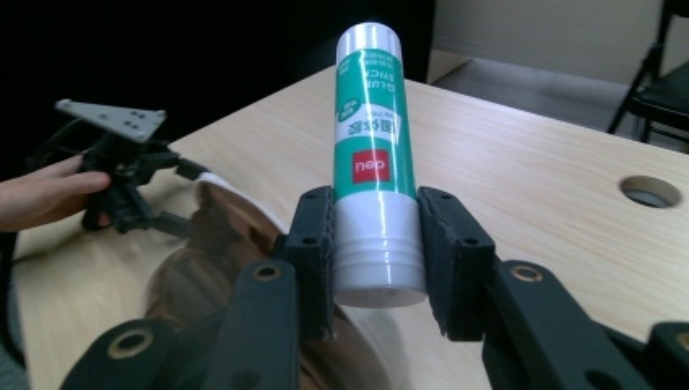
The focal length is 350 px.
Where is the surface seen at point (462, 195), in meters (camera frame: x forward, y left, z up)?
(0.379, -0.127, -0.001)

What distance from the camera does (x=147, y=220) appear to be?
13.85 inches

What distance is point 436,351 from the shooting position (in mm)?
260

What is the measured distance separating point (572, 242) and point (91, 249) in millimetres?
499

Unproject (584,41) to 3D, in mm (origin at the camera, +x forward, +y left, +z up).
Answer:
(1709, -1172, 748)

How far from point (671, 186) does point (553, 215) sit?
125 millimetres

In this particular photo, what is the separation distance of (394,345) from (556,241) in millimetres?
178

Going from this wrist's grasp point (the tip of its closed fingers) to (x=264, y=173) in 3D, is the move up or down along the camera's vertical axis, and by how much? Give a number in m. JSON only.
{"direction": "up", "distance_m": 0.035}

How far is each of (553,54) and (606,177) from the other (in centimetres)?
181.7

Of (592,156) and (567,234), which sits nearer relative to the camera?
(567,234)

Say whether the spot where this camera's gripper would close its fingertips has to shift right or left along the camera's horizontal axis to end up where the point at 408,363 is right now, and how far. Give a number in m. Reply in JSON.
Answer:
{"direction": "right", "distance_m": 0.038}

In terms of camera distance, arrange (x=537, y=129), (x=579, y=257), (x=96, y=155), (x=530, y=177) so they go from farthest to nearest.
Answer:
(x=537, y=129) > (x=530, y=177) > (x=96, y=155) > (x=579, y=257)

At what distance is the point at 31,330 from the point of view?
1.067ft

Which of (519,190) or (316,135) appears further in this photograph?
(316,135)

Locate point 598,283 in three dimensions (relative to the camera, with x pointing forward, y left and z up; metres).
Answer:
(0.282, -0.205, -0.072)

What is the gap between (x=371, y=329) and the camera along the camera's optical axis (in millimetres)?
281

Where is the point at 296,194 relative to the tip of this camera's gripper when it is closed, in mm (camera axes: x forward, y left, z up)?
(310, 65, 7)

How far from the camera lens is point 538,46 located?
1857mm

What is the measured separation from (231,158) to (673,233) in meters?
0.498

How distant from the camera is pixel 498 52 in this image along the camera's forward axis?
6.624ft

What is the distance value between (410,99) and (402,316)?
1.229 ft

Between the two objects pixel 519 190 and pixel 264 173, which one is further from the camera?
pixel 264 173

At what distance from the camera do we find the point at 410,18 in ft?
4.545

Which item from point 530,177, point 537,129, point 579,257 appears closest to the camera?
point 579,257

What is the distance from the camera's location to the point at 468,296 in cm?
7.5

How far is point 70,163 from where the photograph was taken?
35.2cm

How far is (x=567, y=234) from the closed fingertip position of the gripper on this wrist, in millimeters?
289
